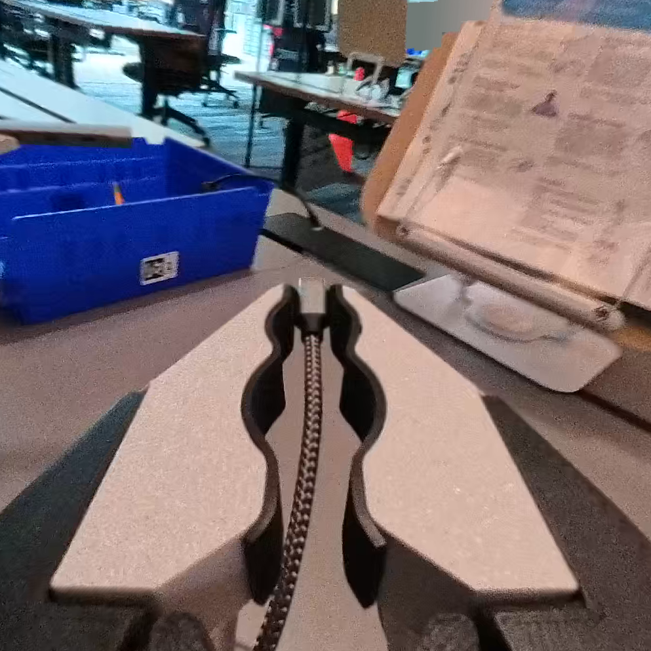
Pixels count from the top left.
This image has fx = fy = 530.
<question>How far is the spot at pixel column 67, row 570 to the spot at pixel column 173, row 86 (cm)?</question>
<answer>About 422.8 centimetres</answer>
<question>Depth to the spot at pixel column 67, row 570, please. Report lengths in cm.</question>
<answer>About 6.4 centimetres</answer>
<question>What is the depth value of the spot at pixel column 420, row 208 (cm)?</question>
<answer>About 52.5 centimetres</answer>
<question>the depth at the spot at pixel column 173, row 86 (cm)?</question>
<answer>About 377.3 centimetres</answer>
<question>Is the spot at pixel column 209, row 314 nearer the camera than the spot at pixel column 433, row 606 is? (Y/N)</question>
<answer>N</answer>
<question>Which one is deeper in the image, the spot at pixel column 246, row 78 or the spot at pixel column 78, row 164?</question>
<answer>The spot at pixel column 246, row 78</answer>
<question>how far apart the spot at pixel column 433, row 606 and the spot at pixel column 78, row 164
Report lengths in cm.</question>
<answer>About 67.0 centimetres</answer>
